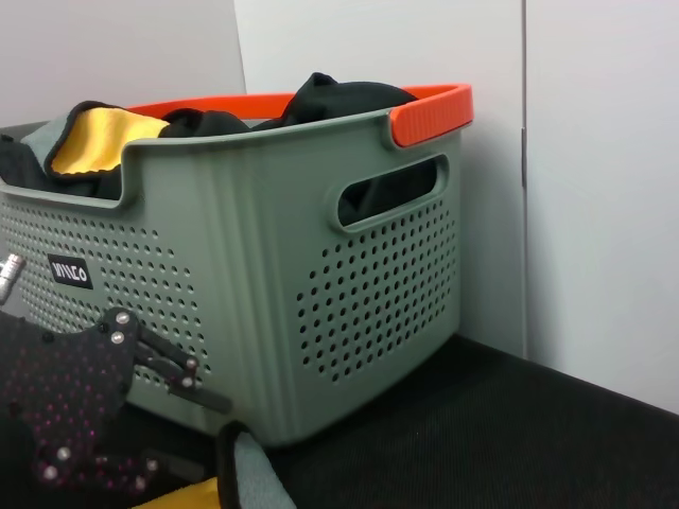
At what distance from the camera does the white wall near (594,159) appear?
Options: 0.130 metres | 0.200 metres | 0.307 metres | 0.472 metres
0.472 metres
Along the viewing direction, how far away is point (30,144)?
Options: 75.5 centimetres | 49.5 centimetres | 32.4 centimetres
49.5 centimetres
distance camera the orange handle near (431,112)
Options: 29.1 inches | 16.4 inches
16.4 inches
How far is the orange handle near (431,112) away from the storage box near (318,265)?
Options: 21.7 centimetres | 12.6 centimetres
12.6 centimetres
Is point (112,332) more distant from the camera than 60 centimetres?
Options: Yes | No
No
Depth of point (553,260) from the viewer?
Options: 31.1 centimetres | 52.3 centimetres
52.3 centimetres
